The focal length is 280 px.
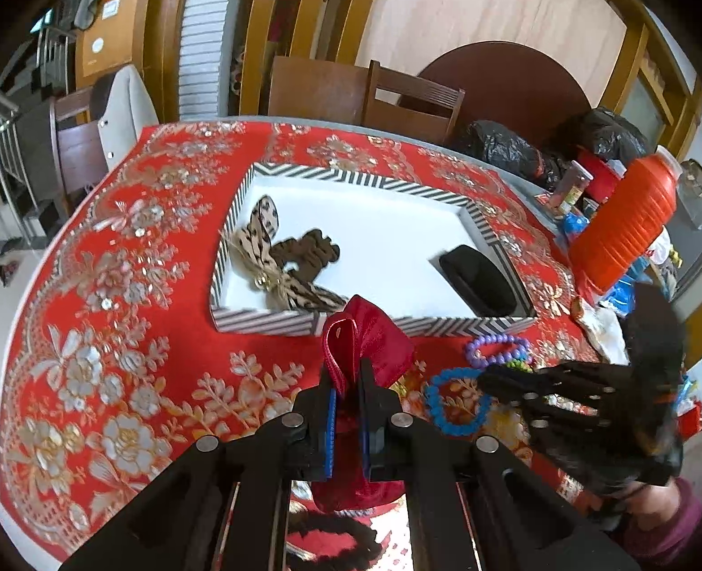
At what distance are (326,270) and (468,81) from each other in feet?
3.872

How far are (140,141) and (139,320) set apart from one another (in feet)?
1.554

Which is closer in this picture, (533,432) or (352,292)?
(533,432)

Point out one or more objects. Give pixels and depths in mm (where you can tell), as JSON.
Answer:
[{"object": "orange jug", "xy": [626, 223]}, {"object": "brown scrunchie", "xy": [310, 252], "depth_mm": 257}, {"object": "striped tray", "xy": [268, 319], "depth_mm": 199}, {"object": "leopard-print bow", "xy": [263, 245], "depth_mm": 237}, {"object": "red floral cloth", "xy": [124, 353], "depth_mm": 172}, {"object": "black case", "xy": [478, 274], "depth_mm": 285}]

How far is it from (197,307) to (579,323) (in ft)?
1.714

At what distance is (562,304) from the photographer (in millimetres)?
358

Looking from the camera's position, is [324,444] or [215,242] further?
[215,242]

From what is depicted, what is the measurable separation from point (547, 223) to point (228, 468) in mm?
773

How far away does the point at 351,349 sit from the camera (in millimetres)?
121

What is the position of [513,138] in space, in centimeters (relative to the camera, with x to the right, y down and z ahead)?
(60.3, -55.0, 78.9)

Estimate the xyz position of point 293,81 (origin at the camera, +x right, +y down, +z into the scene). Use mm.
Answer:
(-210, -762, 804)

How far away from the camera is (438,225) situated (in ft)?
1.256

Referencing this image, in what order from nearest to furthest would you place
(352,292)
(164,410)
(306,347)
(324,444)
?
(324,444) < (164,410) < (306,347) < (352,292)

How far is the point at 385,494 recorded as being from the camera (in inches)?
3.68

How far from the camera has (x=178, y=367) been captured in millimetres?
182

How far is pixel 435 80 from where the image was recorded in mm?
916

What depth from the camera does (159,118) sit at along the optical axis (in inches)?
30.40

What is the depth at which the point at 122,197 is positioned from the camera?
289mm
